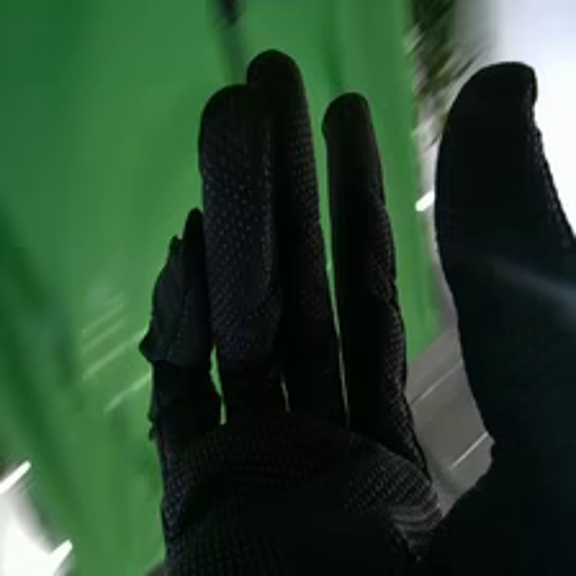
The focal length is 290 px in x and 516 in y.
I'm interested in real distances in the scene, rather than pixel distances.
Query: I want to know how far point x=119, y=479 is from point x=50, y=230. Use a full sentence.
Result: A straight line from point x=119, y=479 to point x=50, y=230 would be 612 millimeters long.
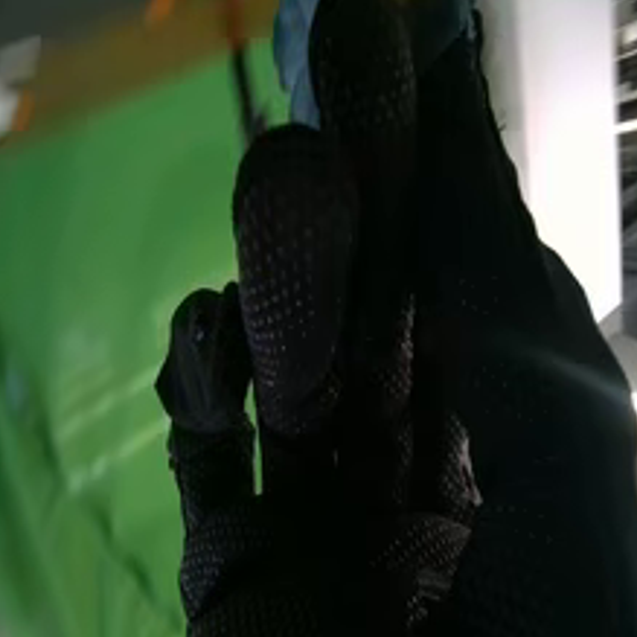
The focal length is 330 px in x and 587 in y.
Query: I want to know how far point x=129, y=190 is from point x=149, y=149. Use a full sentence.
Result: A straight line from point x=129, y=190 to point x=149, y=149 would be 103 millimeters long.
